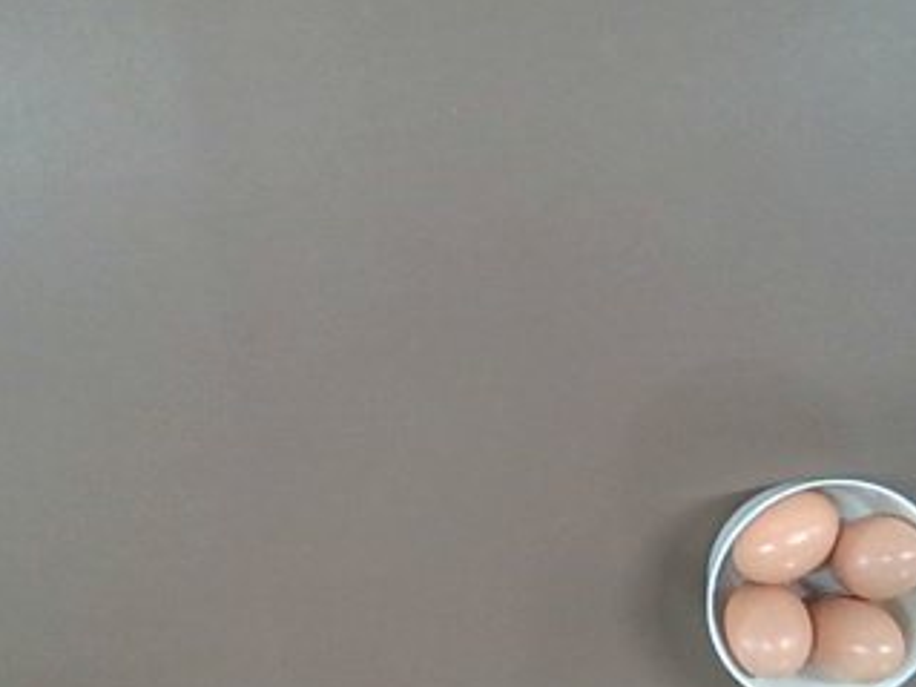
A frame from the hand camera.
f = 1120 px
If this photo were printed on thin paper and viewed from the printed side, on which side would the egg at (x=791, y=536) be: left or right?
right
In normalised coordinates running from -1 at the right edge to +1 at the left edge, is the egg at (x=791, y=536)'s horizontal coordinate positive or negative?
negative
